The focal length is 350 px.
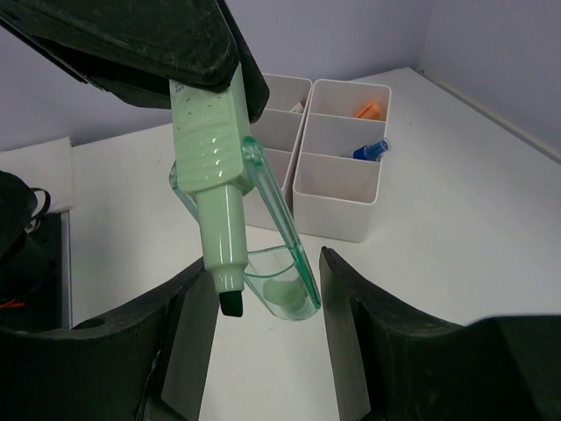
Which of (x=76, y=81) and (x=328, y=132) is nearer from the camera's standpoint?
(x=328, y=132)

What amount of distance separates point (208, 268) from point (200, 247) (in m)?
0.344

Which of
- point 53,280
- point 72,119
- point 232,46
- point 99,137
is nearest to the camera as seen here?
point 232,46

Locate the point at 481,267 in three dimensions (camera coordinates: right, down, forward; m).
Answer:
(0.231, 0.063, 0.397)

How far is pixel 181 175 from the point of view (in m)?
0.094

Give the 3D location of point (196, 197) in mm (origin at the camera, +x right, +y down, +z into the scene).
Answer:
(-23, -4, 92)

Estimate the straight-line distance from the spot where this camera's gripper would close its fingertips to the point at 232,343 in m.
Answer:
0.226

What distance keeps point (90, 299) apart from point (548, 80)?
722 mm

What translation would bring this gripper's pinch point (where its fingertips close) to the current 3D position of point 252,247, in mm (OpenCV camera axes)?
(-32, 23, 275)

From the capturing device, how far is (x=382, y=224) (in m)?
0.447

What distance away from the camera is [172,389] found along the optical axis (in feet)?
0.273

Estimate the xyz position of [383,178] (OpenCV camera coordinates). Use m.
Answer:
(0.148, -0.051, 0.506)

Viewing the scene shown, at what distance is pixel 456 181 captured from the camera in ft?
1.644

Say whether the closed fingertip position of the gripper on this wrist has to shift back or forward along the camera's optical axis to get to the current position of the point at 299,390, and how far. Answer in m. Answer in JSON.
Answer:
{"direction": "forward", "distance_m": 0.162}

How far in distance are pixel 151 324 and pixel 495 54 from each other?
73.9 centimetres

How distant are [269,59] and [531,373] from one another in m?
0.680

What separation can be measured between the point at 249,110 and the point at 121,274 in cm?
35.4

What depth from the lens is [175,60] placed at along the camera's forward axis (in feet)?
0.308

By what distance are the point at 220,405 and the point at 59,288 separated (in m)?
0.226

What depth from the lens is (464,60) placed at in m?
0.673

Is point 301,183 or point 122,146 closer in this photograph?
point 301,183

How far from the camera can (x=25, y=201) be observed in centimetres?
32.8

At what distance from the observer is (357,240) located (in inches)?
16.68

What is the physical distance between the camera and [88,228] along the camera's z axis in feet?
1.469

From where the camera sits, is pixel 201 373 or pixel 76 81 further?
pixel 76 81

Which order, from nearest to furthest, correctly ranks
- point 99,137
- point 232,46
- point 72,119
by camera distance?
1. point 232,46
2. point 72,119
3. point 99,137

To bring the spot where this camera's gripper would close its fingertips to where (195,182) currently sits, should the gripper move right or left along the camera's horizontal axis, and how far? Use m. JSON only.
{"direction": "left", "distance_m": 0.018}
